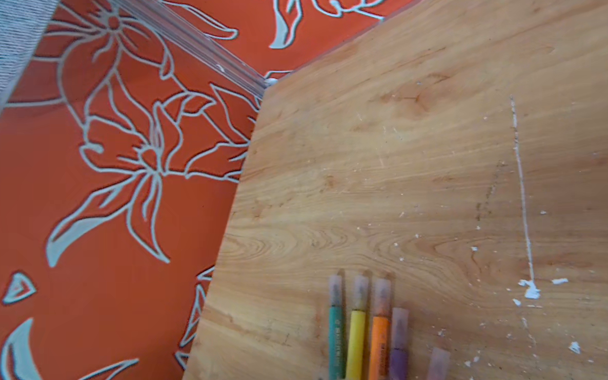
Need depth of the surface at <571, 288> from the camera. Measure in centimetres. The surface at <571, 288> sits about 22.2 centimetres away.
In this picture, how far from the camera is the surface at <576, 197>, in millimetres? Estimated at 240 millimetres.
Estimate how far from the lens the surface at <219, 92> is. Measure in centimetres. 78.3 centimetres.
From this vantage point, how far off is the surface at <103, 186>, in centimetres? 63.8 centimetres.
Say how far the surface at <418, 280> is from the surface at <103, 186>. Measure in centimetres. 55.1 centimetres or so.
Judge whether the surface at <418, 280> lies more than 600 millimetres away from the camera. Nope.
